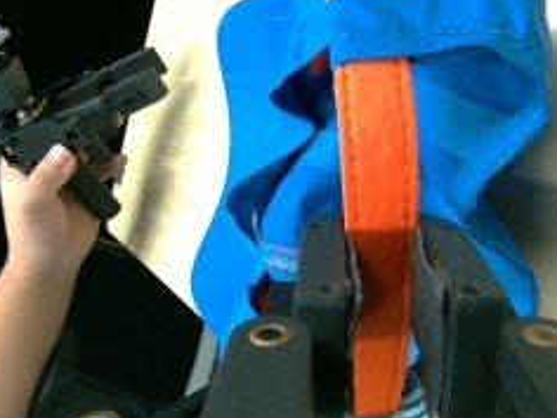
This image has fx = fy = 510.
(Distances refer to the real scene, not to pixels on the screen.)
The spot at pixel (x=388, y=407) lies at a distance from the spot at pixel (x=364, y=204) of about 5.0cm.
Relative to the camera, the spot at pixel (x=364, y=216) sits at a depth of 9.6cm.
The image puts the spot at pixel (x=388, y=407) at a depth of 11.3cm.
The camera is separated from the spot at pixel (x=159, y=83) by 39.7cm.
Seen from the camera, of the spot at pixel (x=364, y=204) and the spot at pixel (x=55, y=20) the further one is the spot at pixel (x=55, y=20).
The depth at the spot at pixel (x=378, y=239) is 9.8cm.
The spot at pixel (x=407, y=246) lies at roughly 9.8cm from the camera.
